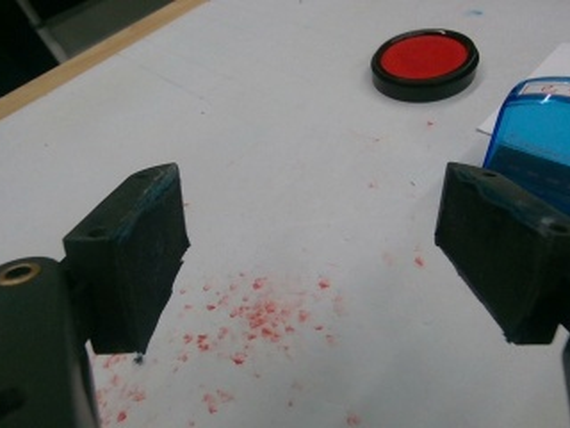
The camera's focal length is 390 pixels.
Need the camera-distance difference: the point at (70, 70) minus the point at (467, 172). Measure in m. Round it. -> 0.32 meters, approximately.
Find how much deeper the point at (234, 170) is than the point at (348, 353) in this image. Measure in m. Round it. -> by 0.09 meters
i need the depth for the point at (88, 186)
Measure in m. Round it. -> Maybe 0.27 meters.
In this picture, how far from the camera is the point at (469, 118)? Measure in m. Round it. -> The camera is 0.23 meters from the point at (469, 118).
